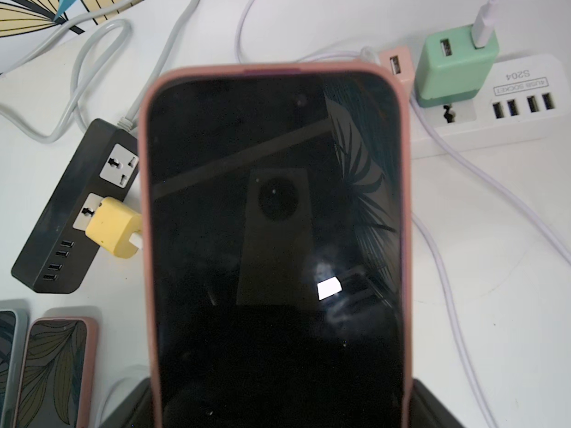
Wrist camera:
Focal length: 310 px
Point 476,219 — depth? -> 24 cm
i need the depth for point 198,365 -> 8 cm
How far would I have to move to get from point 476,219 to point 413,412 in a straight line? -> 20 cm
Estimate how far from the lens point 52,356 is. -> 29 cm
